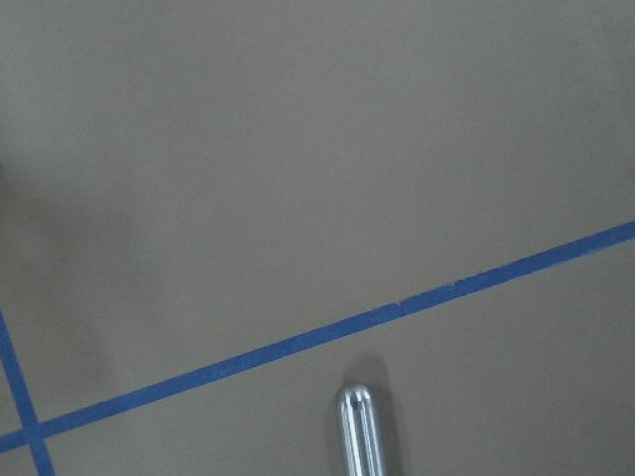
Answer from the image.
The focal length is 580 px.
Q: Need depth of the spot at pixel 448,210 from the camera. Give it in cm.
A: 34.7 cm
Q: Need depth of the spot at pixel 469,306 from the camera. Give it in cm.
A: 34.5 cm
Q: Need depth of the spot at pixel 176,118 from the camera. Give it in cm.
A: 35.1 cm
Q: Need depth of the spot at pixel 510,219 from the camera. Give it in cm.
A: 34.6 cm
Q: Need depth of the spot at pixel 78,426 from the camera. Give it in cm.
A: 34.9 cm
